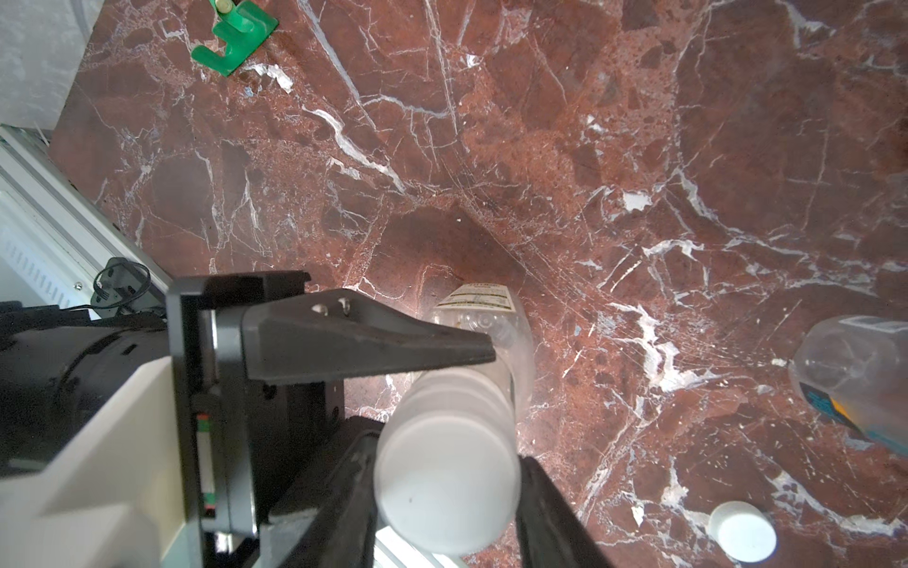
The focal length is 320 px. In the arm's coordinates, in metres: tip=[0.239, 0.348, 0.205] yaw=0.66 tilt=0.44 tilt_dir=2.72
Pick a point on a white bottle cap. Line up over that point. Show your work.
White bottle cap: at (442, 472)
Going straight down, the gripper lands at: (445, 469)
Gap right in the image ≈ 0.001 m
Gap up in the image ≈ 0.007 m
Image right, in the arm's axes = (cos(yaw), sin(yaw)) = (cos(0.66), sin(0.66)) = (0.790, 0.613)
Image up, in the arm's axes = (-sin(yaw), cos(yaw)) = (-0.613, 0.790)
Move = gap right × image right + gap up × image up = 0.001 × (0.790, 0.613) + 0.007 × (-0.613, 0.790) = (-0.004, 0.006) m
New position = tip + move = (0.239, 0.348) + (-0.004, 0.006) = (0.235, 0.354) m
Length of the move = √((-0.004)² + 0.006²) = 0.007 m
Lined up before the move (within 0.02 m)? 0.007 < 0.02, so yes
